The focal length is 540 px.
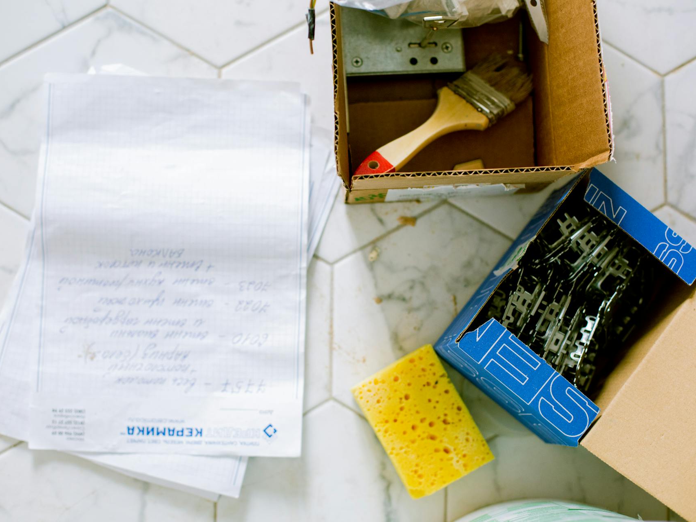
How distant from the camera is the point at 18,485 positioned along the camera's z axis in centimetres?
57

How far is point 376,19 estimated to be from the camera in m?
0.55

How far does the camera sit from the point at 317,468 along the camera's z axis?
1.92ft

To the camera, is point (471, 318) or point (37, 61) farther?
point (37, 61)

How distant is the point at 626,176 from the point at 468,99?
0.21 meters

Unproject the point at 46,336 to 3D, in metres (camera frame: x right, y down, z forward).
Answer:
(-0.32, 0.08, 0.57)

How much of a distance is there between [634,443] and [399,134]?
358mm

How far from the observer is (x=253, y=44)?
60cm

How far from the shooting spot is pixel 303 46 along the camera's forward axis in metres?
0.60

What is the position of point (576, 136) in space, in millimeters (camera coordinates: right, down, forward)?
(204, -112, 487)

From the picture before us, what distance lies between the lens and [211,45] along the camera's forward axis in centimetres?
60

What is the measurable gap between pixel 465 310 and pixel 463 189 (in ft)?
0.41

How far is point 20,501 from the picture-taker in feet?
1.88

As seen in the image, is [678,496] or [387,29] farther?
[387,29]

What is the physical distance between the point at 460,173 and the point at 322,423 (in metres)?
0.31

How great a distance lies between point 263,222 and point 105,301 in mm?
190

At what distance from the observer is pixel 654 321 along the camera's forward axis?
0.50m

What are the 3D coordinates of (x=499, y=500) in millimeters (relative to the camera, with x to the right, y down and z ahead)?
(165, 261, 594)

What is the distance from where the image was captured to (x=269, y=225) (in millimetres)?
580

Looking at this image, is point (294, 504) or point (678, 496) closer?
point (678, 496)

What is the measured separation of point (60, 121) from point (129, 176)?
0.10 metres
